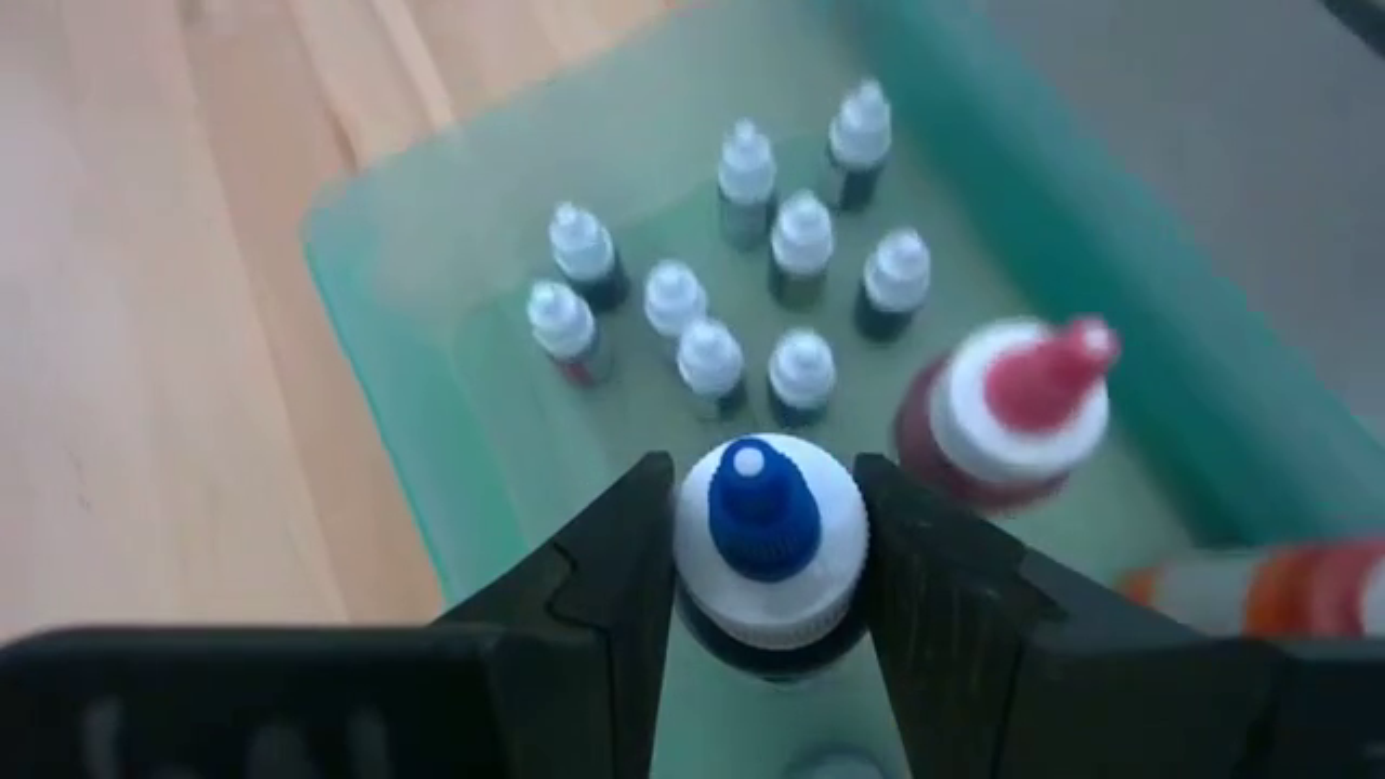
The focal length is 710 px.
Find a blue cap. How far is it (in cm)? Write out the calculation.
Position in the image: (762, 505)
Edge pixels: (766, 444), (766, 581)
Size in the image = 581 - 444 = 137 px
Physical size ≈ 1.7 cm
Distance = focal length * physical size / size in the image = 710 * 1.7 / 137 = 8.8 cm
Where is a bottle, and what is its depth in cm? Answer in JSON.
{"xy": [1003, 414], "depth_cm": 11.8}
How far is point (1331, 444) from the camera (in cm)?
15.1
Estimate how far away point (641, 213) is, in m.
0.252
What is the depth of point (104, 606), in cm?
22.6
